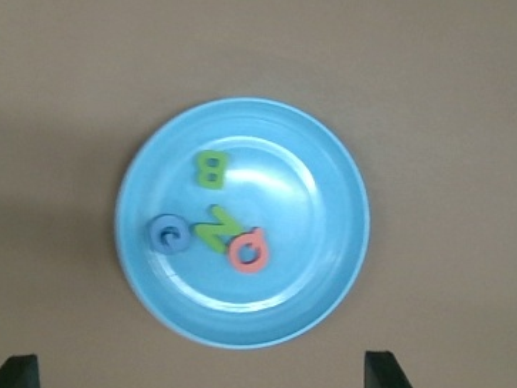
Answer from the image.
the blue plate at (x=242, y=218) side-to-side offset from the fingertips:
1.7 cm right.
approach-axis distance from the jaw tips to the blue plate:
28.6 cm.
